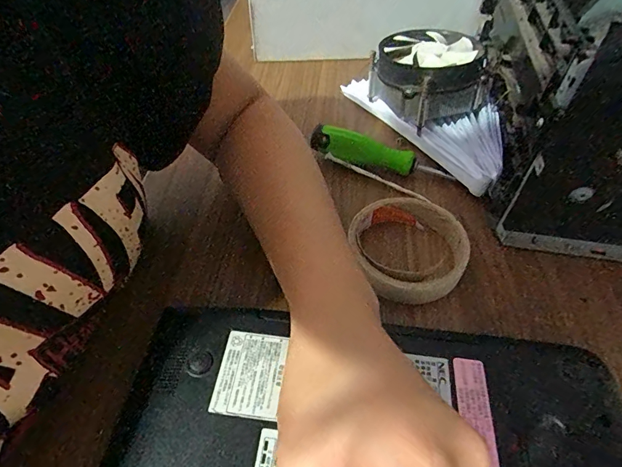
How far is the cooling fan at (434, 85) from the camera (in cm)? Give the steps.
Edges: (369, 81), (486, 81)
Actual size ≈ 11.5 cm
Size in pixels = 486 - 369 = 117 px
Focal length ≈ 400 px
Distance = focal length * actual size / size in pixels = 400 * 11.5 / 117 = 39.3 cm
